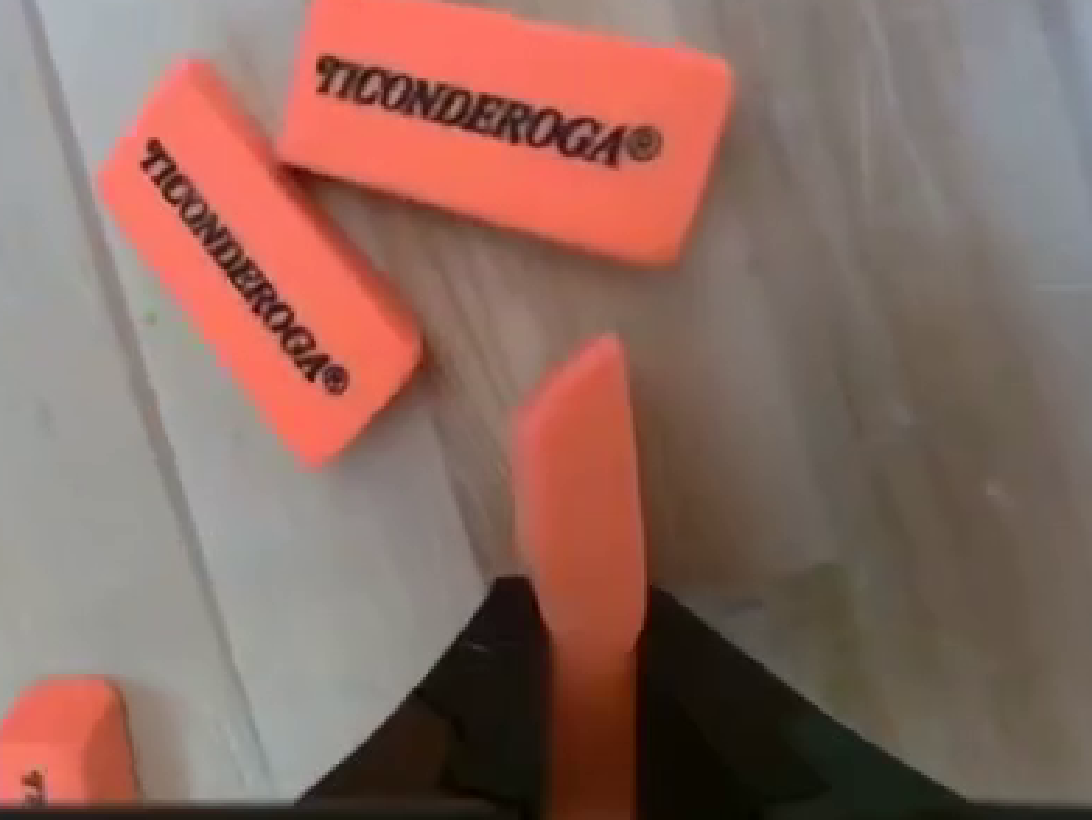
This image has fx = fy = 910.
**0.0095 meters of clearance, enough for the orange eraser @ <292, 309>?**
no

